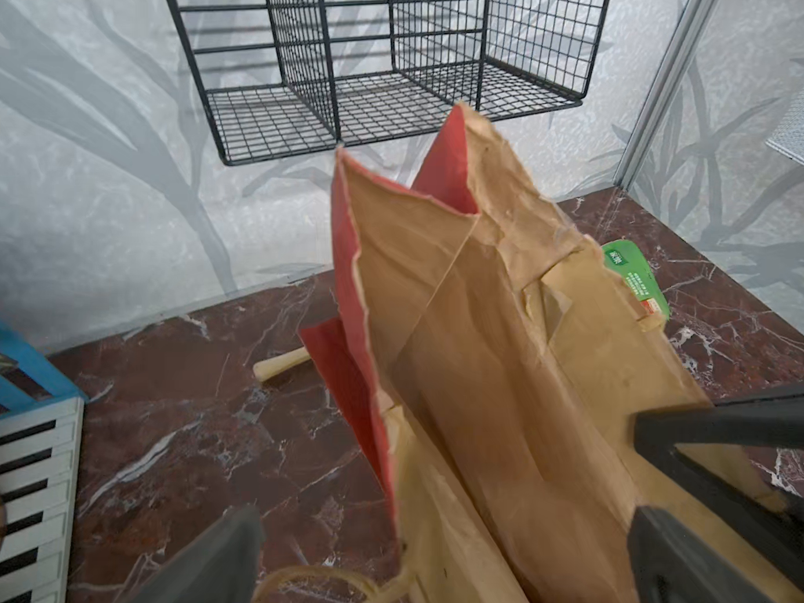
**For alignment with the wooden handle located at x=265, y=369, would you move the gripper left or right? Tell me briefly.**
From what I can see, left.

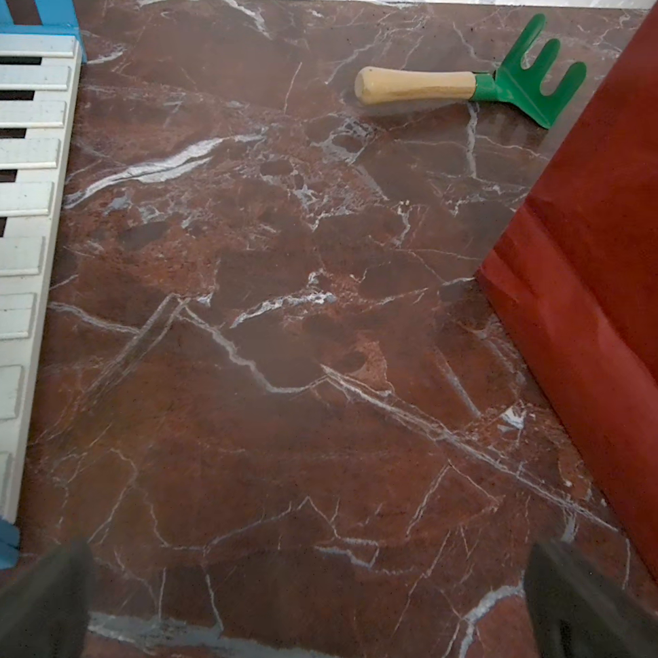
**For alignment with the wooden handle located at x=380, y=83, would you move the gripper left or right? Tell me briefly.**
From what I can see, right.

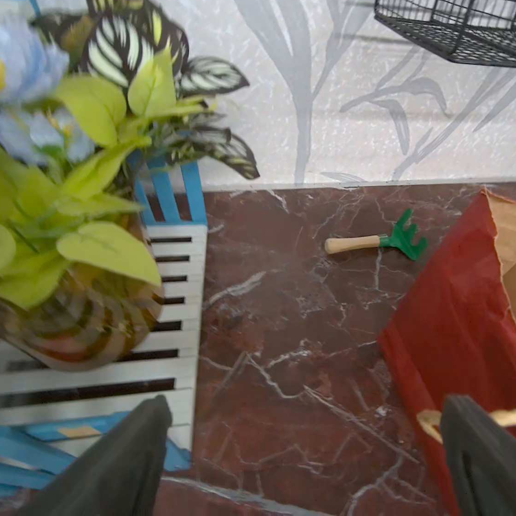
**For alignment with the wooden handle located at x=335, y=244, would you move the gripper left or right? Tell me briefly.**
From what I can see, right.

